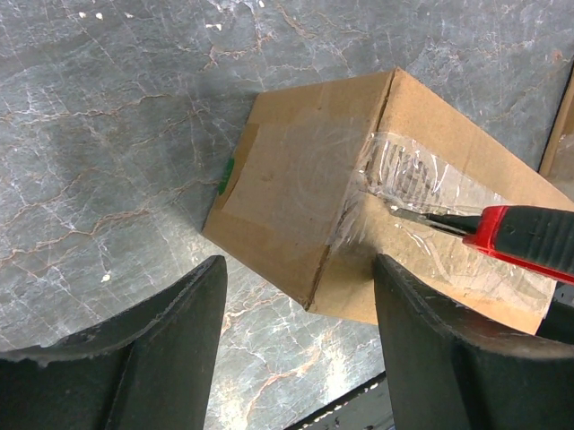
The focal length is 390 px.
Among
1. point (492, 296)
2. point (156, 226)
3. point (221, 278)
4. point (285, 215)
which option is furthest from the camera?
point (156, 226)

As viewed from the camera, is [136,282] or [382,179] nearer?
[382,179]

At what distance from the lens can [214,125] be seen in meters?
0.229

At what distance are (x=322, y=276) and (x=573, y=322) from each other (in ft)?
1.451

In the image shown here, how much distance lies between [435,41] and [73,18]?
0.257m

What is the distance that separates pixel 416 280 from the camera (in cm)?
11.1

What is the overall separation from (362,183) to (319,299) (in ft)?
0.147

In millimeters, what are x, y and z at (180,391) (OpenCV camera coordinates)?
(-25, 42, 93)

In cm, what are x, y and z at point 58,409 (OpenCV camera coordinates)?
(-3.1, 2.6, 5.3)

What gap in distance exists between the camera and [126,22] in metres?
0.196

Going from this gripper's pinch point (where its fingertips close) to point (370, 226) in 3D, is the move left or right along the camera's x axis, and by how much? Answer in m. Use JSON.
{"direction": "right", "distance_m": 0.027}

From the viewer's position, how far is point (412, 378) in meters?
0.094

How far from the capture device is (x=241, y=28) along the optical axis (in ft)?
0.742

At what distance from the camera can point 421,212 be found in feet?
0.507

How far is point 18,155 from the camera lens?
184 millimetres

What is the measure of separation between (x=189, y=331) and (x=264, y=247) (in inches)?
2.99

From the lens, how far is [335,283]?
0.466 feet

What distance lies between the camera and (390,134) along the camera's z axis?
0.140 meters

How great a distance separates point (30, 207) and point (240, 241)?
102mm

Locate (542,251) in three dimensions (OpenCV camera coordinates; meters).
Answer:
(0.071, 0.010, 0.104)

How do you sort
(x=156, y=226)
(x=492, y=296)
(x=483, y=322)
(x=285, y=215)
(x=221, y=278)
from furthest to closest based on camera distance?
(x=156, y=226)
(x=492, y=296)
(x=285, y=215)
(x=221, y=278)
(x=483, y=322)

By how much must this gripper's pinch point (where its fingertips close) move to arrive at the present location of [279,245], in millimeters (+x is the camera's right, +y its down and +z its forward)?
(-7, -6, 16)

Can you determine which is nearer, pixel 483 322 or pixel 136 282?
pixel 483 322

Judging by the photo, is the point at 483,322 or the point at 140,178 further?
the point at 140,178

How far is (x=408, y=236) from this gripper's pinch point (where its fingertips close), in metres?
0.046

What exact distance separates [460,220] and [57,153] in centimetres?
18.5

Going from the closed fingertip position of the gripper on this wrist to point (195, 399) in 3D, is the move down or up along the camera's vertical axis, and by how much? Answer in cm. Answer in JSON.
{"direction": "down", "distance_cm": 3.1}
